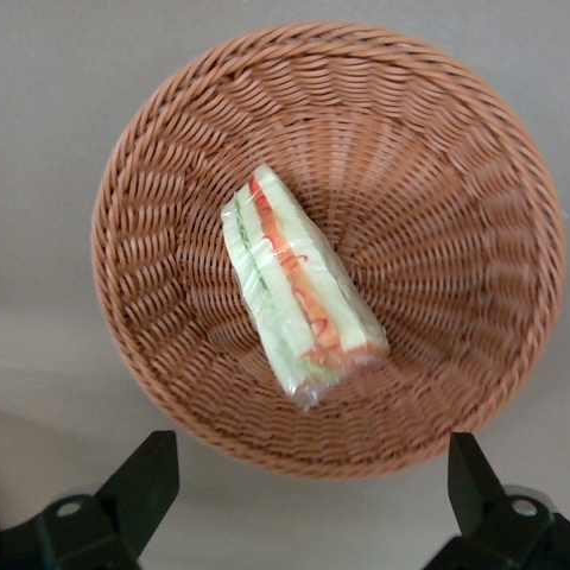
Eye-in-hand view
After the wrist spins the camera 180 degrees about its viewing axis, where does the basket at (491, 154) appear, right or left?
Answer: left
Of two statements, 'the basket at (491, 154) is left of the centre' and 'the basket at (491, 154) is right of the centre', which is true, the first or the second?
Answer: the second
